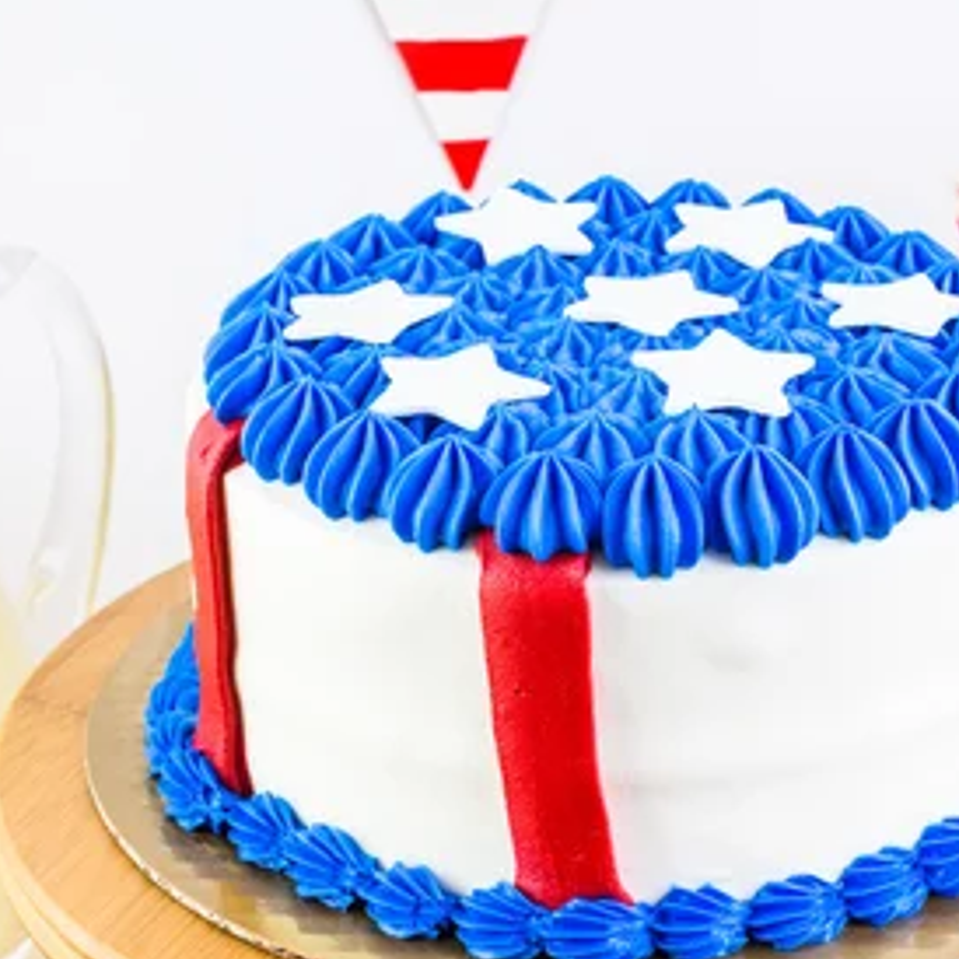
Operator: how far away is the white piped star located at (453, 386) from the camera in this shot
[A] 453.9 cm
[B] 44.5 cm
[C] 209.3 cm
[D] 96.5 cm
Robot: D
Operator: Checking: how far is the patriotic cake located at (624, 579) from my camera right now?
[A] 92.7 cm
[B] 48.6 cm
Robot: A
Operator: Along its longest axis, how long is the white piped star located at (453, 386)?
[A] 1.4 cm
[B] 2.5 cm
[C] 4.3 cm
Robot: C
